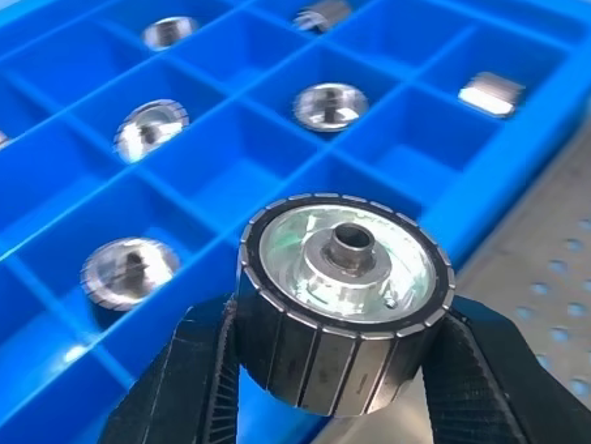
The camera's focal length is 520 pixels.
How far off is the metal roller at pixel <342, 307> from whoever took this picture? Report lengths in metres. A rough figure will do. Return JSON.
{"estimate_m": 0.08}
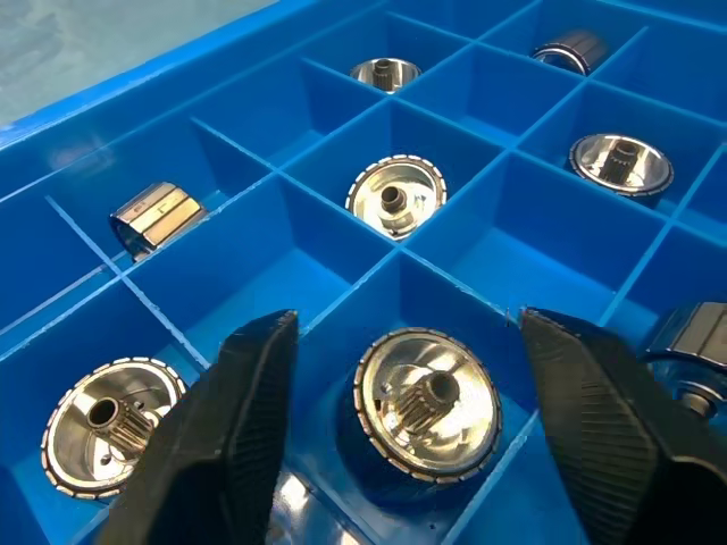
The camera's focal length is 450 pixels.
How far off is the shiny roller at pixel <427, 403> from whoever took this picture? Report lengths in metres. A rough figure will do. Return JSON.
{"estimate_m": 0.10}
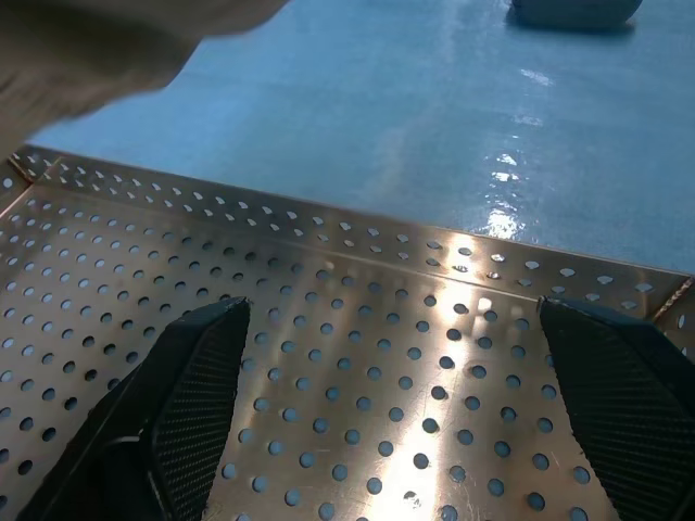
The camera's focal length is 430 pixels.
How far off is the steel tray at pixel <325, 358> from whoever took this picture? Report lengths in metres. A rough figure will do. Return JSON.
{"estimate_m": 0.22}
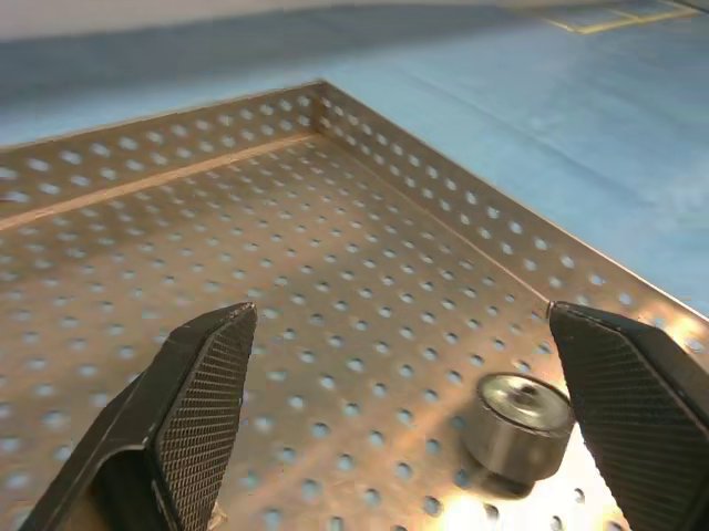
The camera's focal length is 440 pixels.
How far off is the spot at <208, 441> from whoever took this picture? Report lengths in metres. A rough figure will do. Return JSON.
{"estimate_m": 0.07}
